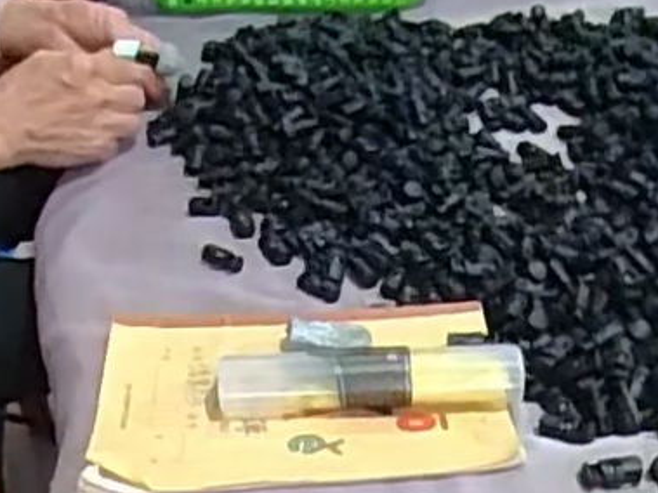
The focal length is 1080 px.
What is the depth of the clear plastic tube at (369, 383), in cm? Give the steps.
Endpoints: (214, 389), (526, 375)
Actual span ≈ 16.0 cm
Span in pixels = √((526 - 214)² + (389 - 375)²) = 312 px
Depth = focal length · actual span / span in pixels = 1080 · 16.0 / 312 = 55.4 cm
